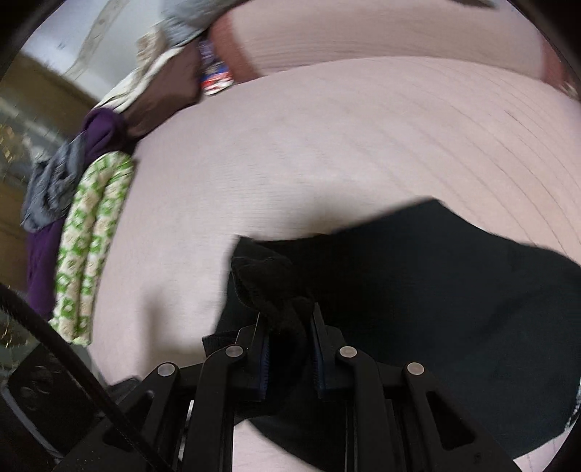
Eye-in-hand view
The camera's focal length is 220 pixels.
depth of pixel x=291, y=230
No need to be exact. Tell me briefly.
The photo places pixel x=291, y=230 at a depth of 0.21 m.
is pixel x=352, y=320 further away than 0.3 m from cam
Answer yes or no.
No
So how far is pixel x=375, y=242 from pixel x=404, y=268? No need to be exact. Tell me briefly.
The distance of pixel x=375, y=242 from pixel x=404, y=268 is about 0.03 m.
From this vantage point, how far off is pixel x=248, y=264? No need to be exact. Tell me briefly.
From the lens, pixel x=248, y=264 is about 0.12 m away.
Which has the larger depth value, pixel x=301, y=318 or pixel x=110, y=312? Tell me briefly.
For pixel x=301, y=318 versus pixel x=110, y=312, the deeper object is pixel x=110, y=312.
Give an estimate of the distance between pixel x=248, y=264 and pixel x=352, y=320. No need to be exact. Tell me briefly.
Straight-line distance, pixel x=248, y=264 to pixel x=352, y=320: 0.09 m.
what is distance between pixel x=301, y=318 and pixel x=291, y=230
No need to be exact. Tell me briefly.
The distance of pixel x=301, y=318 from pixel x=291, y=230 is about 0.12 m.
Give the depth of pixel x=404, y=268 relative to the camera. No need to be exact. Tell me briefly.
Looking through the camera, pixel x=404, y=268 is about 0.15 m away.
